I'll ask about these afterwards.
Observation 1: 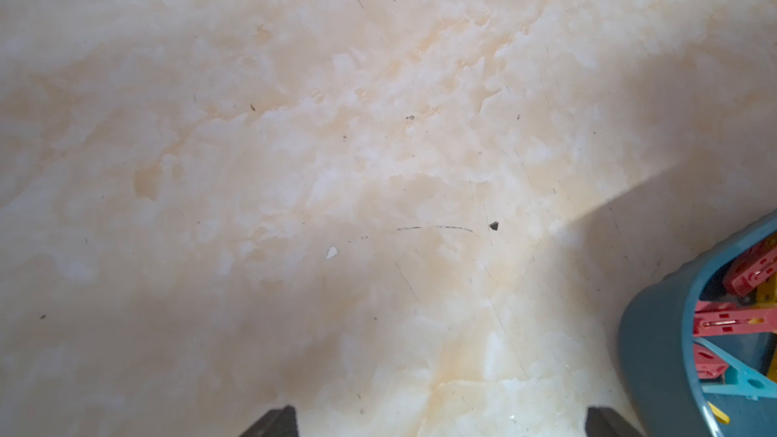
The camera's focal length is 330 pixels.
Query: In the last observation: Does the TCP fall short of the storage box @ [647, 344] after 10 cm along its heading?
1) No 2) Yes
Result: 1
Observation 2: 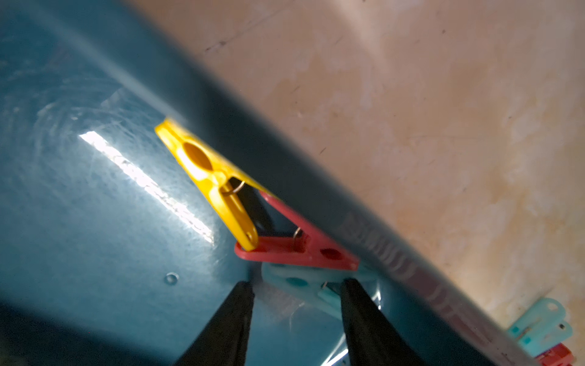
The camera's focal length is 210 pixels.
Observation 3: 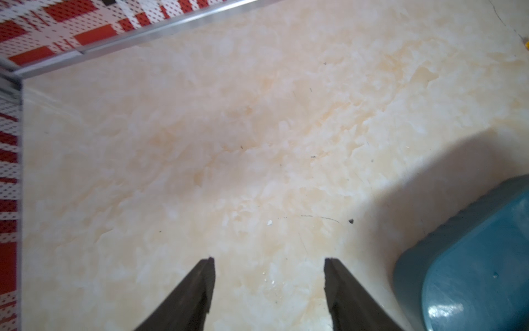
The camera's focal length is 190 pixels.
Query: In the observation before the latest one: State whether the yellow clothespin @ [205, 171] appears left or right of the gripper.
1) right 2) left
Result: 2
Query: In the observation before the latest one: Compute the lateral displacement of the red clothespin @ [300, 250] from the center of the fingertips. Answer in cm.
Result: 0.3 cm right
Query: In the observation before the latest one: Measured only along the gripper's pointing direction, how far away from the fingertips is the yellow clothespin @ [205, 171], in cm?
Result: 0.5 cm
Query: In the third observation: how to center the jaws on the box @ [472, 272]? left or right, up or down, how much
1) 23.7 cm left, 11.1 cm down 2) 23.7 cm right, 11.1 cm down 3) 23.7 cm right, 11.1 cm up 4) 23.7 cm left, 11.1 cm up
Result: 2
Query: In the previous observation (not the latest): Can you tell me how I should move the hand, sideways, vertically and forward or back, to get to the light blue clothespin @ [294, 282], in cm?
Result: 0.0 cm right, 0.1 cm up, 0.6 cm forward
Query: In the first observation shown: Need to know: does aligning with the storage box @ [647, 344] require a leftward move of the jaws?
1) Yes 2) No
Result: 2
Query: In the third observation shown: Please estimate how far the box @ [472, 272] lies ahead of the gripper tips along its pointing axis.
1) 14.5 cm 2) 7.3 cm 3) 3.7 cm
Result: 2
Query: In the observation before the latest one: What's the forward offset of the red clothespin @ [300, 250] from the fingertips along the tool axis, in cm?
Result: 0.6 cm
